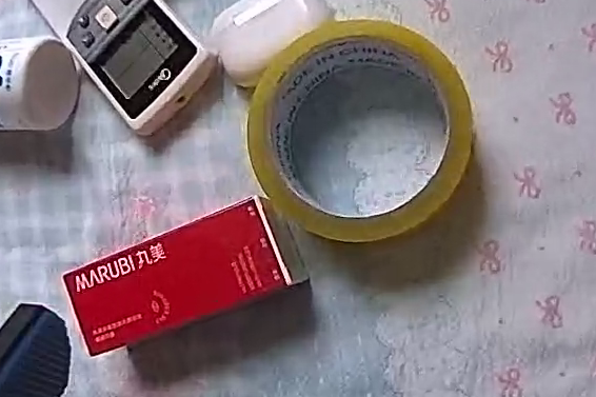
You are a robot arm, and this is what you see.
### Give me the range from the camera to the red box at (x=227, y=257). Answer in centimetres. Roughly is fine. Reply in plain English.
Measured from the camera, the red box at (x=227, y=257) is 27 cm away.

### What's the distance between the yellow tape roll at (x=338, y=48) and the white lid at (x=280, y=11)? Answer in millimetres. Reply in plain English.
In the real scene, the yellow tape roll at (x=338, y=48) and the white lid at (x=280, y=11) are separated by 43 mm, point to point.

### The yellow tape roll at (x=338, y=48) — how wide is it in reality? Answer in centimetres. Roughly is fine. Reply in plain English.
A gripper closing on the yellow tape roll at (x=338, y=48) needs an opening of about 9 cm.

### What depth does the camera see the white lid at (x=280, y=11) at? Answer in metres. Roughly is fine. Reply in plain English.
The white lid at (x=280, y=11) has a depth from the camera of 0.30 m.

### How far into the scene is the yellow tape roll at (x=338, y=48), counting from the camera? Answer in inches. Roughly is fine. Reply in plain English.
From where the picture was taken, the yellow tape roll at (x=338, y=48) is about 11 in away.

